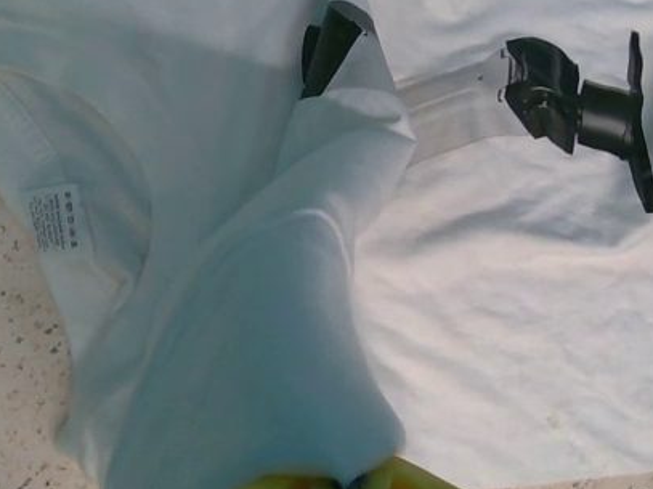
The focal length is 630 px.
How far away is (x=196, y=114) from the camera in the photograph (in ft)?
0.942

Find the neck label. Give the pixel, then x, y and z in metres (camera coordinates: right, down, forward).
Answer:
(58,217), at (-0.113, -0.011, 0.266)

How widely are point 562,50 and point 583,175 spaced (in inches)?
2.77

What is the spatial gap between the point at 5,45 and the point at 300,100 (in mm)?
127

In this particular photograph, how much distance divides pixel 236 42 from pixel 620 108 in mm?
219

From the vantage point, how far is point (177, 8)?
0.290 m

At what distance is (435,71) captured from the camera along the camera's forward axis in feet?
1.063

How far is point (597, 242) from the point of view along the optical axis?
0.341 m

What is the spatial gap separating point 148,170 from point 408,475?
0.738 ft

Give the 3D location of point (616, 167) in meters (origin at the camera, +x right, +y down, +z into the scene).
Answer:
(0.165, -0.044, 0.351)

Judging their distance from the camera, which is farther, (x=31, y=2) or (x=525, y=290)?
(x=525, y=290)

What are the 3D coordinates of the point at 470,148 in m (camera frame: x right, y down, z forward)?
(0.075, -0.050, 0.325)

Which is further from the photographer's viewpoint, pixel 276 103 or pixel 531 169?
pixel 531 169

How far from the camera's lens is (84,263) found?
26.7cm

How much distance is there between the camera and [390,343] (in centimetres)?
30.1

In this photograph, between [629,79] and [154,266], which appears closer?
[154,266]

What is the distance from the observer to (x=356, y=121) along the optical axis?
10.23 inches

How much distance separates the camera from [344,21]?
285 millimetres
